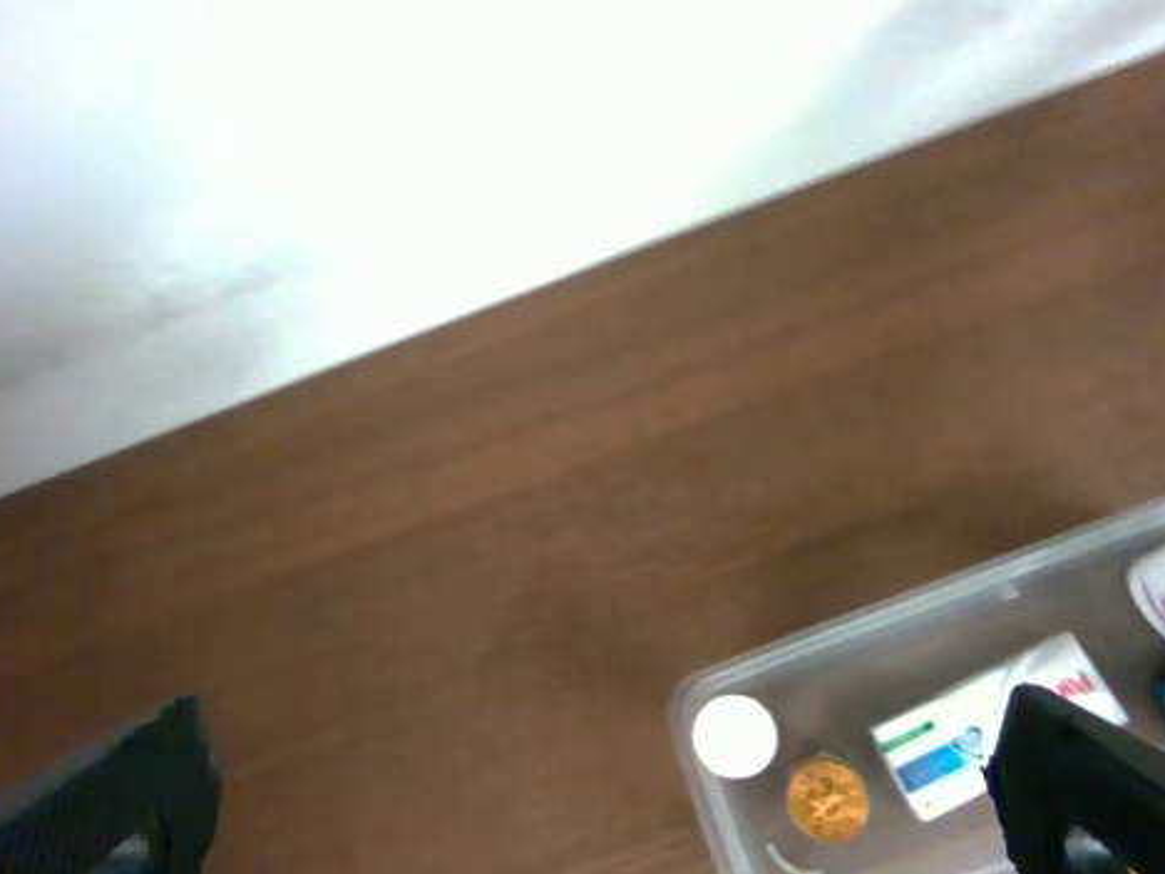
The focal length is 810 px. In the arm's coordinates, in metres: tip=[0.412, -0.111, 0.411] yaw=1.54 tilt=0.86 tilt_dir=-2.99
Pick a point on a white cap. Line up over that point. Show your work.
White cap: pixel (736, 728)
Where the gripper would land: (740, 765)
Offset right in the image ≈ -0.001 m
Offset up in the image ≈ 0.016 m
Image right, in the arm's axes = (cos(yaw), sin(yaw)) = (cos(1.54), sin(1.54)) = (0.031, 1.000)
Image up, in the arm's axes = (-sin(yaw), cos(yaw)) = (-1.000, 0.031)
Move = offset right × image right + offset up × image up = -0.001 × (0.031, 1.000) + 0.016 × (-1.000, 0.031) = (-0.016, -0.001) m
Goal = tip + move = (0.412, -0.111) + (-0.016, -0.001) = (0.396, -0.112) m
Distance to move = √((-0.016)² + (-0.001)²) = 0.016 m
Lined up to begin with (within 0.02 m)? 0.016 < 0.02, so yes
